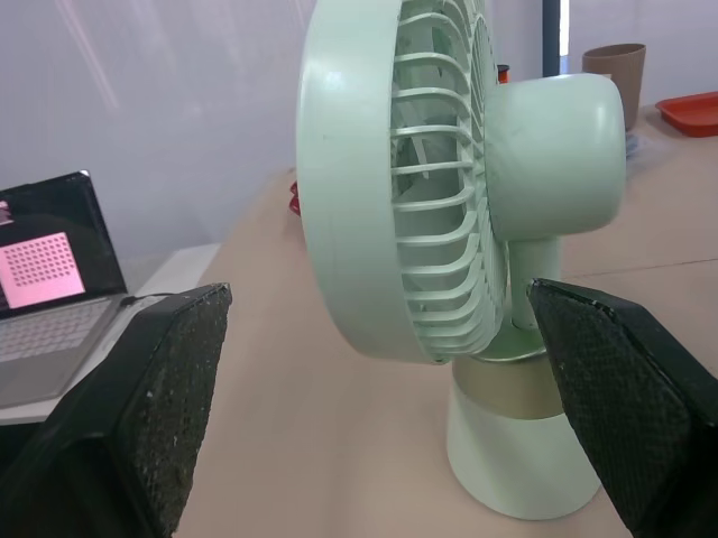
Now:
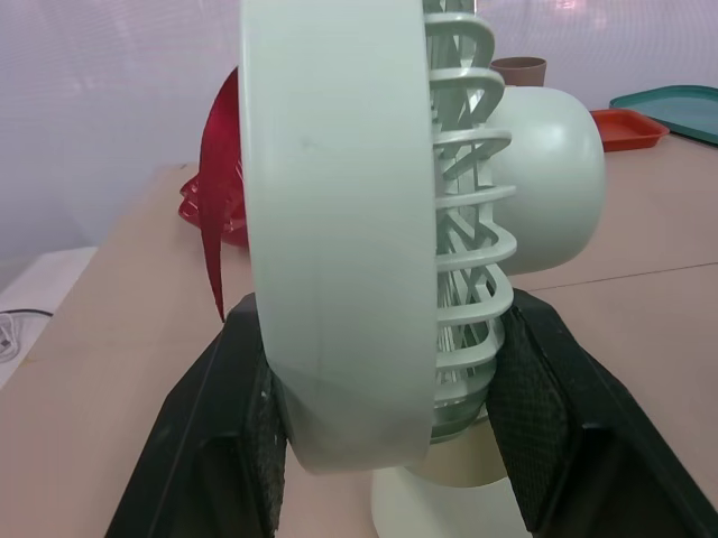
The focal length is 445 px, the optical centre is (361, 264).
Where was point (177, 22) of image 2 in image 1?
[287, 44]
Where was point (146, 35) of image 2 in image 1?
[261, 58]
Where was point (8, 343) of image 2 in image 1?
hidden
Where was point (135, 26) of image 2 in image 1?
[252, 51]
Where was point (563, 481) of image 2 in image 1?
on the gripper
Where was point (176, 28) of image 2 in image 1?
[286, 49]
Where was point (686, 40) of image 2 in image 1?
out of view
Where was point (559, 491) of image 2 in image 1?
on the gripper
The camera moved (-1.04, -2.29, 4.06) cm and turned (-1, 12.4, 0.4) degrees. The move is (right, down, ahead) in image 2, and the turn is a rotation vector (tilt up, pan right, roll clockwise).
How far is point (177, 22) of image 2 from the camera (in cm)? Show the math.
Match in image 1: (287, 44)
Lens distortion: small
Corrected for the turn = (287, 44) rotated by (1, -12.4, -0.4) degrees = (180, 21)
Shift in x = 180 − 177 = 3 px, too small to triangulate
Depth by eye ≈ 69.9 cm
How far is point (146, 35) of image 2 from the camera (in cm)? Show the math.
Match in image 1: (261, 58)
Lens distortion: small
Corrected for the turn = (261, 58) rotated by (1, -12.4, -0.4) degrees = (150, 33)
Shift in x = 150 − 146 = 4 px, too small to triangulate
Depth by eye ≈ 70.3 cm
